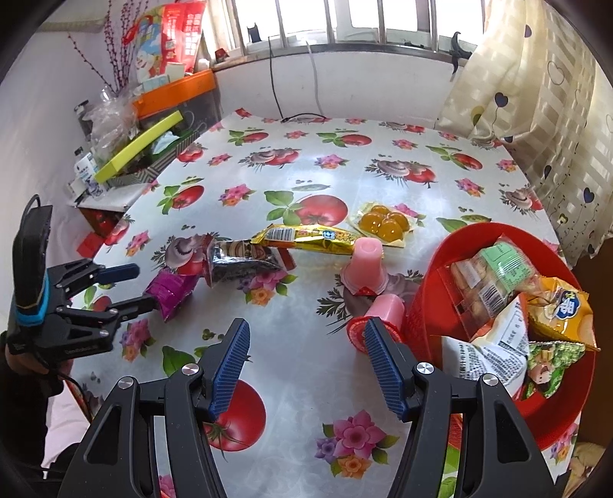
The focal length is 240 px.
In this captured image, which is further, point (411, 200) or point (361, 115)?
point (361, 115)

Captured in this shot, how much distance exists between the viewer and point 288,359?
0.18m

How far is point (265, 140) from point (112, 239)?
390 millimetres

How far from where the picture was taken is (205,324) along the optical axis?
0.696 ft

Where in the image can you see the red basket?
(428,307)

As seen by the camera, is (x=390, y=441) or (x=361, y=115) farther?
(x=361, y=115)

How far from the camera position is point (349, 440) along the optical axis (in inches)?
5.33

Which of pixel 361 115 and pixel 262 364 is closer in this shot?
pixel 262 364

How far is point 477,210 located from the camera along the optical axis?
27.0 cm

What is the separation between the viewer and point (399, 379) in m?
0.07

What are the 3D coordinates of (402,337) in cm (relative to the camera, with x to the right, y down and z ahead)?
(6.8, 5.4, 15.0)

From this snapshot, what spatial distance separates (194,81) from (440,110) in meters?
0.70

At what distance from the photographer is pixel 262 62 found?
1.684 feet

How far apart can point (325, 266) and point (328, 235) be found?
32mm

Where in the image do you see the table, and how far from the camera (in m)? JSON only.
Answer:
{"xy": [306, 383], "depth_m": 0.170}

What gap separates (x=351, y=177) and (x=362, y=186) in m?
0.03

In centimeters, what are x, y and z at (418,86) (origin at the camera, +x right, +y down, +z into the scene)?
(29.5, -45.7, 43.7)

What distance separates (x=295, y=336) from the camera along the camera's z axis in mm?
197

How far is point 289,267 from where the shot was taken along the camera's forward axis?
24.4cm
